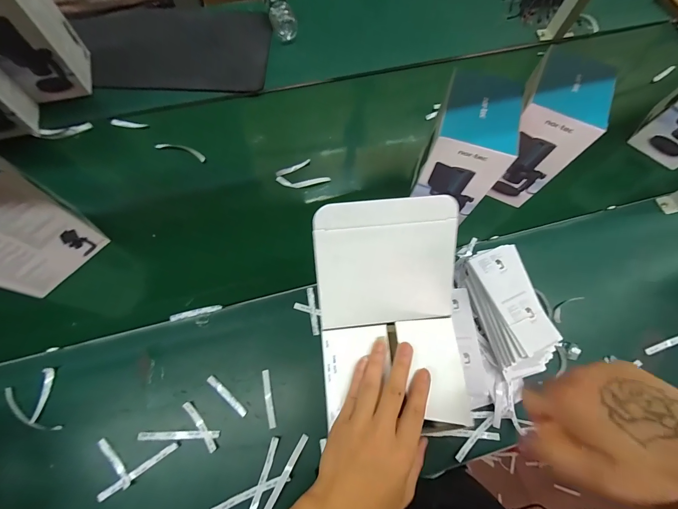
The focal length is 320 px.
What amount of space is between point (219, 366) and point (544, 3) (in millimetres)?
1226

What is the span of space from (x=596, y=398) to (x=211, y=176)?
3.206 ft

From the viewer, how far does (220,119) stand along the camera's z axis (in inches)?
35.36

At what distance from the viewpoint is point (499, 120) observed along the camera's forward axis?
1.552 ft

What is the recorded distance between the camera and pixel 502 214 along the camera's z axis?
0.723 meters

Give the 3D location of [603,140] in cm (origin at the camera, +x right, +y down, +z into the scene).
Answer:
(65.5, -28.2, 79.1)

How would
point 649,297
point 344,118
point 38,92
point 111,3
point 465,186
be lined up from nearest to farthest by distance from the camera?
point 465,186 < point 649,297 < point 38,92 < point 111,3 < point 344,118

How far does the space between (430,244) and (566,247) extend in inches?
19.01

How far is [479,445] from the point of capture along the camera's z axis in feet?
1.709

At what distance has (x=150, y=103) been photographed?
784mm

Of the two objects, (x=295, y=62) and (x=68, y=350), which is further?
(x=295, y=62)

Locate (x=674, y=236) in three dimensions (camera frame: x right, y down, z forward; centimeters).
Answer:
(71.0, -3.8, 67.6)

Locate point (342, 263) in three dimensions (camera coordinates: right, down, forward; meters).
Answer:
(0.003, 0.009, 0.328)

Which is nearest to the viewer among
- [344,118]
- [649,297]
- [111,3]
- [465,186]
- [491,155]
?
[491,155]

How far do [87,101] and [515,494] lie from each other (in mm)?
1779

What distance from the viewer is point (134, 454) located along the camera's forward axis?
50.3cm

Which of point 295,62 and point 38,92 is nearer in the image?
point 38,92

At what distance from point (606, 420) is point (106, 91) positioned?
40.91 inches

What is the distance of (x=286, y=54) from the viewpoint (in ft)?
3.598

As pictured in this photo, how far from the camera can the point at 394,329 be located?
1.129 feet

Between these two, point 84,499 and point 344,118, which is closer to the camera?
point 84,499

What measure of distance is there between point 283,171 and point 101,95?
1.588 ft

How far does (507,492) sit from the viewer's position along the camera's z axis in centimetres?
115.8
